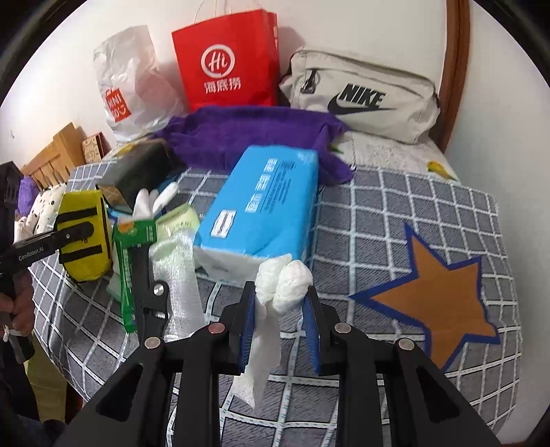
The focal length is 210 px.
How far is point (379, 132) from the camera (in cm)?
37.3
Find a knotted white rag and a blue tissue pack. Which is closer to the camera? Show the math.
Knotted white rag: pixel (283, 280), depth ~ 10.7 cm
Blue tissue pack: pixel (258, 218), depth ~ 16.7 cm
Depths: 10.7 < 16.7
Closer to the camera: knotted white rag
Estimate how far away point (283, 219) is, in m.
0.165
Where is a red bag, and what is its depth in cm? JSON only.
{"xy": [228, 56], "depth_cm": 33.3}
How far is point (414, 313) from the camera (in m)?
0.157
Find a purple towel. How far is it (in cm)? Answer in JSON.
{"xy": [212, 137], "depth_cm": 38.5}
